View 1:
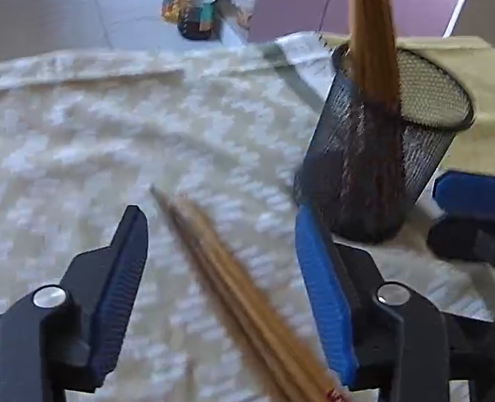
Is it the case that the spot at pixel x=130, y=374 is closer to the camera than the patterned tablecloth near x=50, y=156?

Yes

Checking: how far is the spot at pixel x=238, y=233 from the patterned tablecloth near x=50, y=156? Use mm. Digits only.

127

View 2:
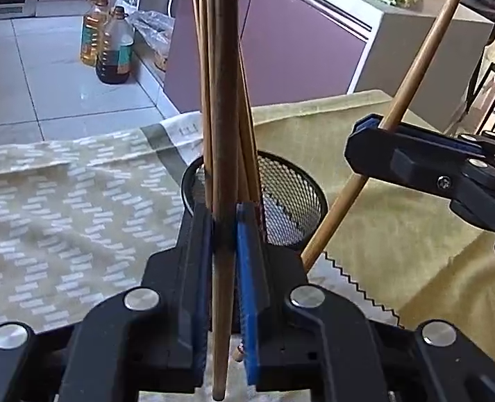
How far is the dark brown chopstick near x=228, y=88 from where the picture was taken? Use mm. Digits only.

104

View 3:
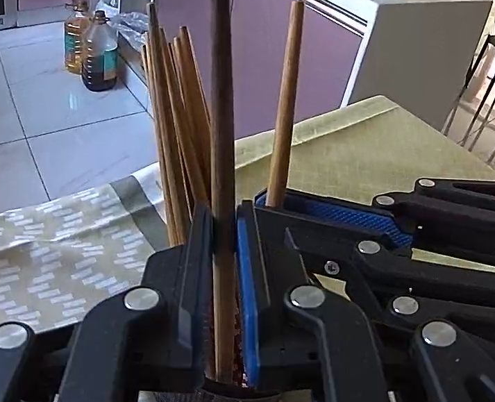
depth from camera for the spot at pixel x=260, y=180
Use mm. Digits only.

409

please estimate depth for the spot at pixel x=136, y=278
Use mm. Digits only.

315

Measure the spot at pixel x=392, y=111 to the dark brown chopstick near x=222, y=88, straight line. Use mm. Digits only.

502

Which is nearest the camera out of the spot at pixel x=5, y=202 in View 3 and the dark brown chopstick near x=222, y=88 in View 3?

dark brown chopstick near x=222, y=88 in View 3

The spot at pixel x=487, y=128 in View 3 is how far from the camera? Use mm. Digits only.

2733

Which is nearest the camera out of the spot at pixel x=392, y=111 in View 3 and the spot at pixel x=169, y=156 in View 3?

spot at pixel x=169, y=156 in View 3

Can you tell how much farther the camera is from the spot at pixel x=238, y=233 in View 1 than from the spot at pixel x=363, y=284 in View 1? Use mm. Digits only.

159

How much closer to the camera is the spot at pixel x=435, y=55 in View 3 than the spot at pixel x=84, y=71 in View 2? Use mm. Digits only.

842

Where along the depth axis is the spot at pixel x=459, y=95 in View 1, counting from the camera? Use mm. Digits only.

225

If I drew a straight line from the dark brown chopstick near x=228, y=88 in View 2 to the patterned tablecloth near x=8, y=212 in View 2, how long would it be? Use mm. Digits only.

259

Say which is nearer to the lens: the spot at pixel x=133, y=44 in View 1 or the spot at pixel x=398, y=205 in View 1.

spot at pixel x=398, y=205 in View 1

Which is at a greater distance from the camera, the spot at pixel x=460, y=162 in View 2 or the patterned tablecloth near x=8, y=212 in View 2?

patterned tablecloth near x=8, y=212 in View 2

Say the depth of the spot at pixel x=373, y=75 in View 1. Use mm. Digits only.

234

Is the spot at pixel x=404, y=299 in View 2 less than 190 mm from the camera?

No

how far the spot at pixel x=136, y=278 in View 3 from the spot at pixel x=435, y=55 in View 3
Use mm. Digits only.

909

